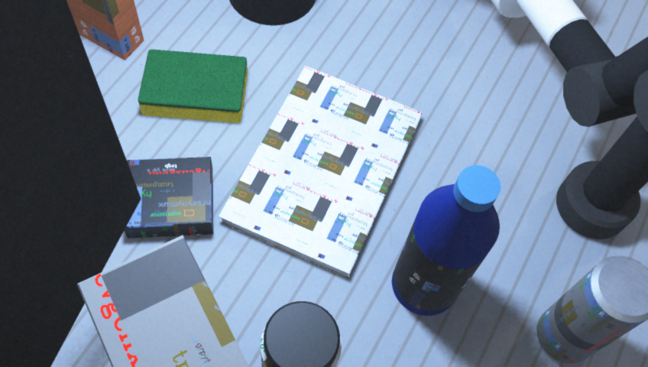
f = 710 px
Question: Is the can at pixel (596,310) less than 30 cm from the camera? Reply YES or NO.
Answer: NO

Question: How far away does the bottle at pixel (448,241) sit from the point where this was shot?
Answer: About 52.1 cm.

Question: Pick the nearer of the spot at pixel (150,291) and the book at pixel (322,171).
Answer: I'd say the spot at pixel (150,291).

